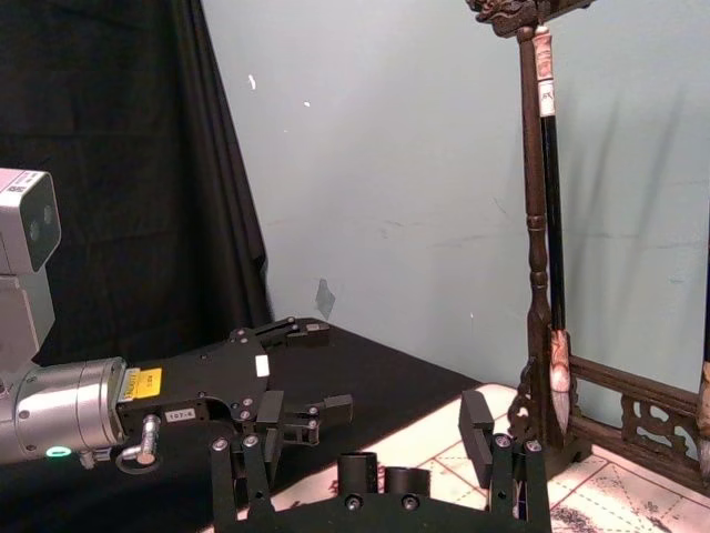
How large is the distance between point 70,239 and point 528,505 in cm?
82.1

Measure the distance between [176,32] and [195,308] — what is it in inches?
21.22

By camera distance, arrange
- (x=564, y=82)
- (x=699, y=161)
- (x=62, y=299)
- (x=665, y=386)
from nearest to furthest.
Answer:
1. (x=665, y=386)
2. (x=699, y=161)
3. (x=564, y=82)
4. (x=62, y=299)

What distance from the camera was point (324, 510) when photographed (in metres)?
0.103

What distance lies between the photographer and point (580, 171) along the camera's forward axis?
1.196 ft

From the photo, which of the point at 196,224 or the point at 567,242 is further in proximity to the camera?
the point at 196,224

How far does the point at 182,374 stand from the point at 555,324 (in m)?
0.247

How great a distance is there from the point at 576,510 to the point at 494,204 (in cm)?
27.3

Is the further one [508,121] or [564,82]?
[508,121]

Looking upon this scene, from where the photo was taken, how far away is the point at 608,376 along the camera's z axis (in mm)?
275

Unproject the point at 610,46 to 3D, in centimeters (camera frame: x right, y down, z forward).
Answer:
(19.4, -16.6, 32.5)

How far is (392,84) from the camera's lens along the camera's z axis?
522 millimetres

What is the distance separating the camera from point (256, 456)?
13.2 centimetres

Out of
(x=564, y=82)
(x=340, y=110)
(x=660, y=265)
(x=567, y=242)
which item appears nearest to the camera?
(x=660, y=265)

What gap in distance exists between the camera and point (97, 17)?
0.753 meters

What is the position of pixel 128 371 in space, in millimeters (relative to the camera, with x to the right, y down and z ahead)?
(-151, 71, 292)

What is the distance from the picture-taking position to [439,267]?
528mm

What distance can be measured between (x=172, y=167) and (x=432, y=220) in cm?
57.3

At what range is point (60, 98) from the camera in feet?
2.361

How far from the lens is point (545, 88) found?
9.82 inches

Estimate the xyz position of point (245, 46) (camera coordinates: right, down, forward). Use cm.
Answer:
(-19.3, -40.0, 78.7)

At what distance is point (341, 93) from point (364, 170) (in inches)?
4.37

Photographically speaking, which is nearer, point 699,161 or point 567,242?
point 699,161
